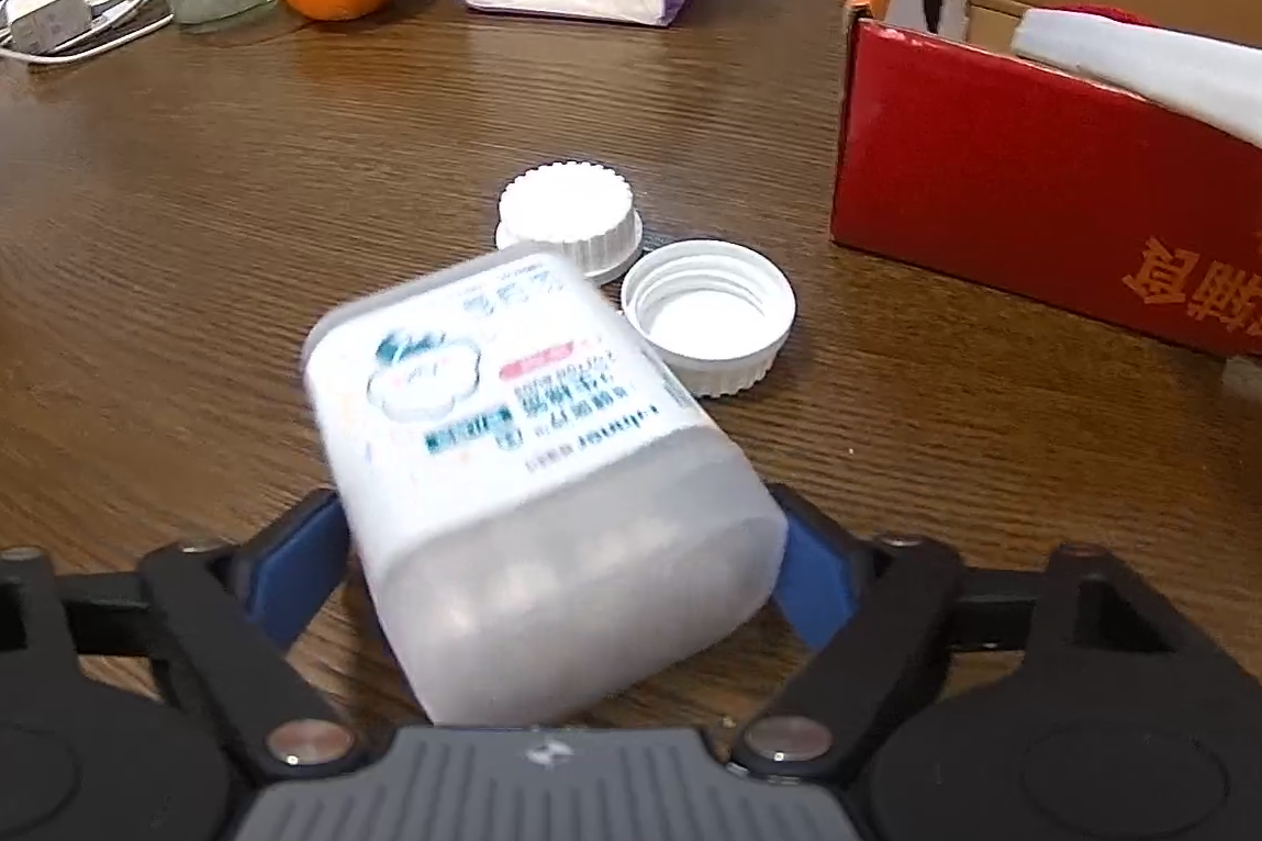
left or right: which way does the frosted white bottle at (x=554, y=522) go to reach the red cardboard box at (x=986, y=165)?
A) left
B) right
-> B
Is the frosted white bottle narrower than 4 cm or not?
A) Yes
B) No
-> B
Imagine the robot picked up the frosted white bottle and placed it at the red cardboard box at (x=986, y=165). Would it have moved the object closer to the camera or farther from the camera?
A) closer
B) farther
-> B
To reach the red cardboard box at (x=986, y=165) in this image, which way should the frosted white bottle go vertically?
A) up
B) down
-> A
